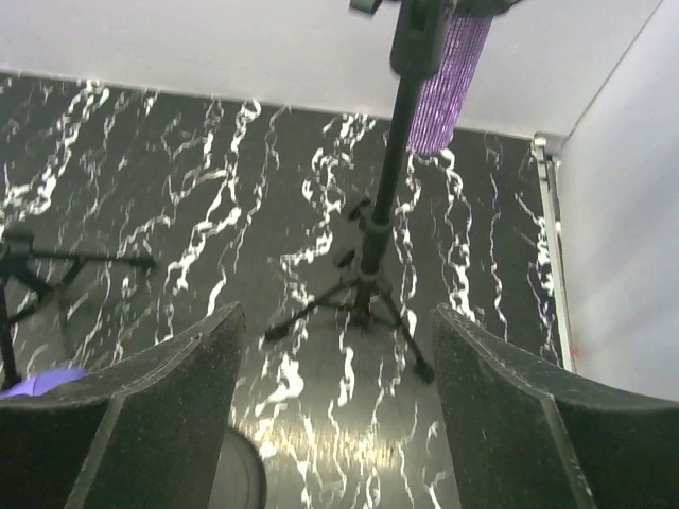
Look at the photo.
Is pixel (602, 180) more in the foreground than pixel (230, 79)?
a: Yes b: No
a
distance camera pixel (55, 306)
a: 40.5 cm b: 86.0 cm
a
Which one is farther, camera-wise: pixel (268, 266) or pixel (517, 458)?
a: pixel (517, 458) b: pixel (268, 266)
b
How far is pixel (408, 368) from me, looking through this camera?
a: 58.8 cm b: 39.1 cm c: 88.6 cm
b
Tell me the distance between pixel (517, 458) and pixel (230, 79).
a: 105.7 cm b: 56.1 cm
b
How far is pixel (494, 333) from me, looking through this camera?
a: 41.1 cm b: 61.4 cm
a
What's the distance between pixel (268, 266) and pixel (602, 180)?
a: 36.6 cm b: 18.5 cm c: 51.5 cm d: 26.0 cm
a
